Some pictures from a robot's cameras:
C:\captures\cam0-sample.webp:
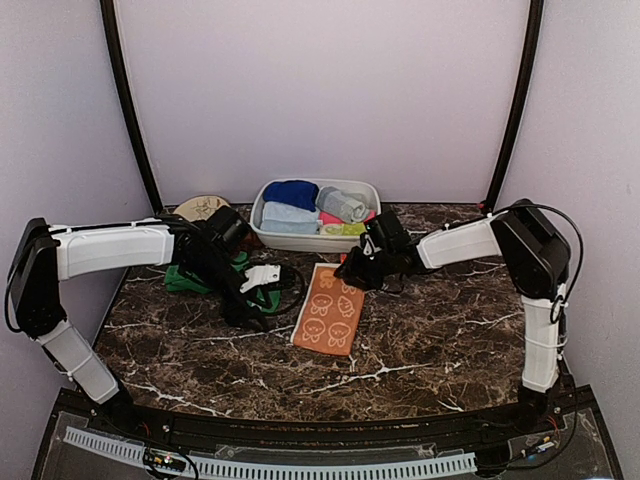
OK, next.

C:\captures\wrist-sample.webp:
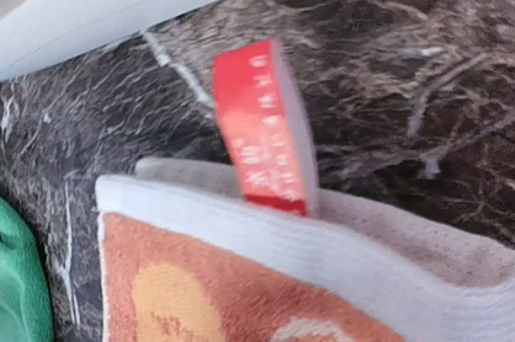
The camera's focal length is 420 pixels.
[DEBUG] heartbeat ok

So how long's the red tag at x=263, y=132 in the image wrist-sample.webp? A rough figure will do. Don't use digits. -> Thirty-five millimetres.
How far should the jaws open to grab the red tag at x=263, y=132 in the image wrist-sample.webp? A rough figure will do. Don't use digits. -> Eighteen millimetres.
